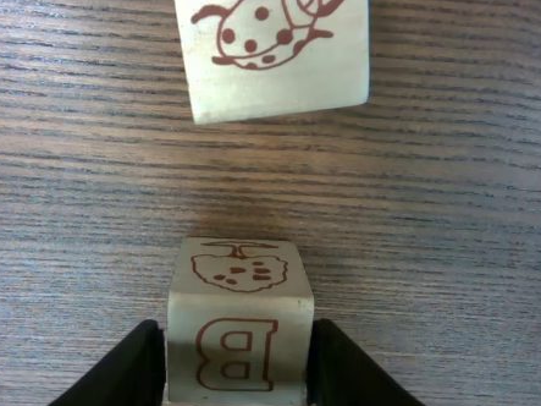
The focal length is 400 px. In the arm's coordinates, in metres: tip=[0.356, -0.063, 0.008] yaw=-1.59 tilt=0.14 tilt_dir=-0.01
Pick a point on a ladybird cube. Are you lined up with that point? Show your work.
Ladybird cube: at (270, 47)
Where the gripper would land: (236, 341)
Gap right in the image ≈ 0.005 m
Gap up in the image ≈ 0.066 m
Image right, in the arm's axes = (cos(yaw), sin(yaw)) = (cos(-1.59), sin(-1.59)) = (-0.019, -1.000)
Image up, in the arm's axes = (-sin(yaw), cos(yaw)) = (1.000, -0.019)
Move = gap right × image right + gap up × image up = 0.005 × (-0.019, -1.000) + 0.066 × (1.000, -0.019) = (0.066, -0.006) m
New position = tip + move = (0.356, -0.063) + (0.066, -0.006) = (0.422, -0.069) m
Distance to move = √(0.066² + (-0.006)²) = 0.066 m
Lined up (within 0.02 m)? 0.066 ≥ 0.02, so no
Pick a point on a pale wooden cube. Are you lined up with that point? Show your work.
Pale wooden cube: at (239, 283)
Where the gripper would land: (236, 341)
Gap right in the image ≈ 0.001 m
Gap up in the image ≈ 0.018 m
Image right, in the arm's axes = (cos(yaw), sin(yaw)) = (cos(-1.59), sin(-1.59)) = (-0.019, -1.000)
Image up, in the arm's axes = (-sin(yaw), cos(yaw)) = (1.000, -0.019)
Move = gap right × image right + gap up × image up = 0.001 × (-0.019, -1.000) + 0.018 × (1.000, -0.019) = (0.018, -0.001) m
New position = tip + move = (0.356, -0.063) + (0.018, -0.001) = (0.374, -0.064) m
Distance to move = √(0.018² + (-0.001)²) = 0.018 m
Lined up (within 0.02 m)? 0.018 < 0.02, so yes
